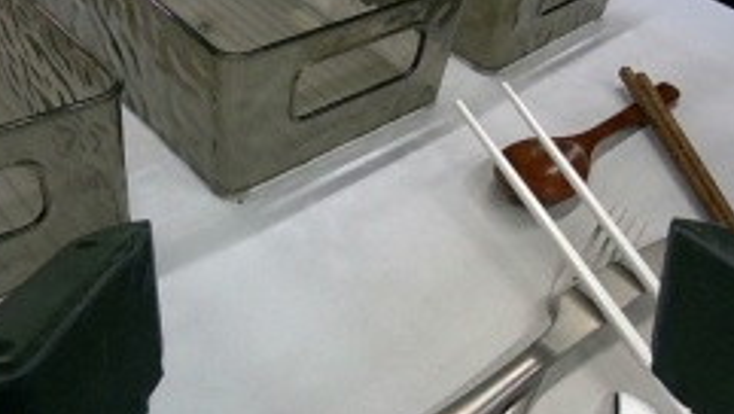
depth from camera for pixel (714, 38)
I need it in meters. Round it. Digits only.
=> 0.50
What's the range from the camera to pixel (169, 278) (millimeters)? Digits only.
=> 265
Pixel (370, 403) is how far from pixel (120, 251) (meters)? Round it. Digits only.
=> 0.17
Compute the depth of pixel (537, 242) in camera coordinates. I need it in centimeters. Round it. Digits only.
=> 31
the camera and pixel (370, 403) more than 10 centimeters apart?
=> yes
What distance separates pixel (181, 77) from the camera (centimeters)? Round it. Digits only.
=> 28
